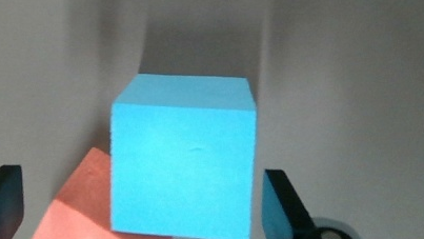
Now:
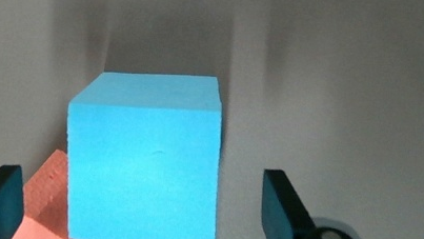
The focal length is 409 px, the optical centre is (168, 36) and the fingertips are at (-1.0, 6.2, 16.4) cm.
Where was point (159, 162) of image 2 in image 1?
[197, 159]
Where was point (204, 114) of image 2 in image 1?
[240, 113]
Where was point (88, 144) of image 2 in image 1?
[131, 142]
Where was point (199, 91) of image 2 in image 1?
[233, 91]
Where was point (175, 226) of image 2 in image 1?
[211, 219]
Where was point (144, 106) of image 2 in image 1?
[182, 106]
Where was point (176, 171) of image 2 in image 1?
[212, 166]
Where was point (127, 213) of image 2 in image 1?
[166, 206]
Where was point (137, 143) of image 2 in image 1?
[177, 141]
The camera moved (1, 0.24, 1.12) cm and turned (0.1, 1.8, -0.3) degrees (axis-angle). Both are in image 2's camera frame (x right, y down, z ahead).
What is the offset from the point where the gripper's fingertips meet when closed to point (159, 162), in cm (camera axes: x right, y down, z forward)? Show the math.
In image 1: (197, 159)
Lens distortion: small
Corrected for the turn = (197, 159) rotated by (-0.1, -1.8, 0.3) degrees = (183, 160)
Disparity in x = 183 − 159 = 24 px
Pixels from centre = 183 − 168 = 15 px
Depth = (focal length × move right − pixels from centre × move ahead) / disparity = (409 × 1 − 15 × 1.12) / 24 = (409 − 16.8) / 24 = 392.2 / 24 = 16.3 cm
Right of the camera = (x − centre x) × depth / focal length = (159 − 168) × 16.3 / 409 = -0.4 cm
Down from the camera = (y − centre y) × depth / focal length = (162 − 36) × 16.3 / 409 = 5.0 cm
From the fingertips = (right, down, depth) − fingertips = (-0.4, 5.0, 16.3) − (-1.0, 6.2, 16.4) = (0.6, -1.2, -0.1) cm
Between the fingers? maybe
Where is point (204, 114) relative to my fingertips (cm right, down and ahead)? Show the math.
In image 1: (240, 113)
Lens distortion: small
Corrected for the turn = (240, 113) rotated by (-0.1, -1.8, 0.3) degrees = (226, 114)
Disparity in x = 226 − 204 = 22 px
Pixels from centre = 226 − 168 = 58 px
Depth = (focal length × move right − pixels from centre × move ahead) / disparity = (409 × 1 − 58 × 1.12) / 22 = (409 − 64.96) / 22 = 344.04 / 22 = 15.6 cm
Right of the camera = (x − centre x) × depth / focal length = (204 − 168) × 15.6 / 409 = 1.4 cm
Down from the camera = (y − centre y) × depth / focal length = (114 − 36) × 15.6 / 409 = 3.0 cm
From the fingertips = (right, down, depth) − fingertips = (1.4, 3.0, 15.6) − (-1.0, 6.2, 16.4) = (2.4, -3.2, -0.8) cm
Between the fingers? no
